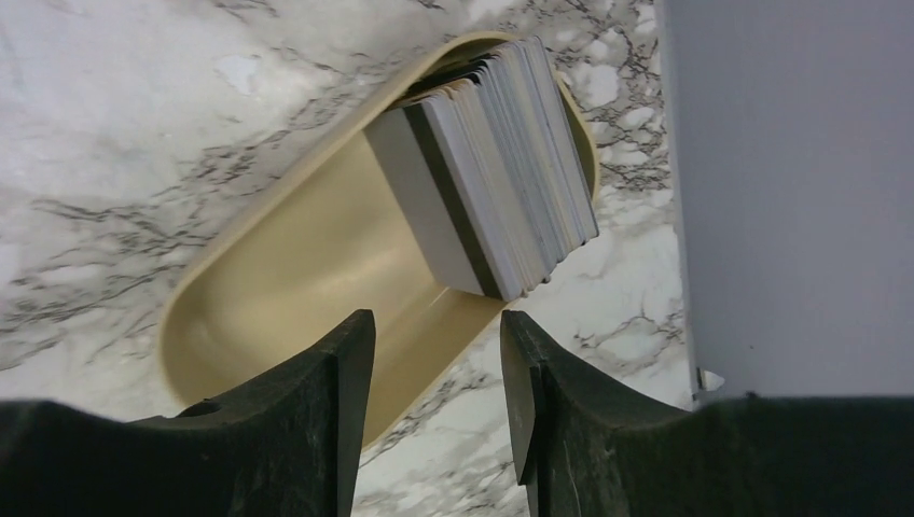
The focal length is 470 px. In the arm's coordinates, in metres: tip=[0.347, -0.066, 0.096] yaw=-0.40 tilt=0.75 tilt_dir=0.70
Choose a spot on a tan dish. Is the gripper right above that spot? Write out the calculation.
Tan dish: at (315, 257)
Going straight down, the gripper lands at: (378, 265)
Offset right in the picture ~ -0.029 m
Offset up in the picture ~ 0.006 m
Picture right, in the arm's axes = (cos(yaw), sin(yaw)) = (cos(-0.40), sin(-0.40)) = (0.921, -0.389)
Picture up, in the arm's axes = (-sin(yaw), cos(yaw)) = (0.389, 0.921)
Move = offset right * picture right + offset up * picture up = -0.029 * (0.921, -0.389) + 0.006 * (0.389, 0.921) = (-0.024, 0.017) m
Target = tip + move = (0.347, -0.066) + (-0.024, 0.017) = (0.323, -0.049) m
Length of the move = sqrt((-0.024)**2 + 0.017**2) = 0.029 m
Lined up (within 0.02 m)? 0.029 >= 0.02, so no
